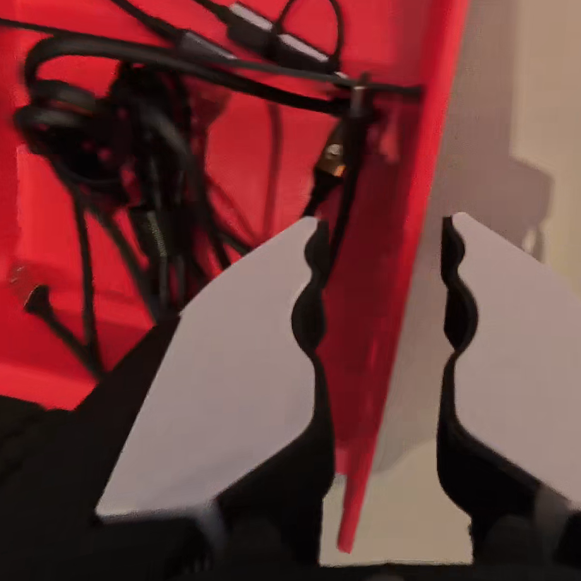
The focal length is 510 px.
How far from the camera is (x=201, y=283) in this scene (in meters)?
0.246

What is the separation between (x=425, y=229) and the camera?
22.2 centimetres

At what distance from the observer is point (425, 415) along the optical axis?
24.9 centimetres

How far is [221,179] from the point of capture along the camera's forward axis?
0.244 meters

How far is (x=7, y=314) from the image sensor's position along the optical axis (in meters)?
0.274

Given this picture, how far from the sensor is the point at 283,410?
79 millimetres

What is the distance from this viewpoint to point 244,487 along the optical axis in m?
0.070

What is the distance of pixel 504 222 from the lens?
21.1 cm

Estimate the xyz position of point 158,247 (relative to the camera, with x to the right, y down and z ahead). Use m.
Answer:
(-0.052, -0.020, 0.231)

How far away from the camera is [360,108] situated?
0.176 metres
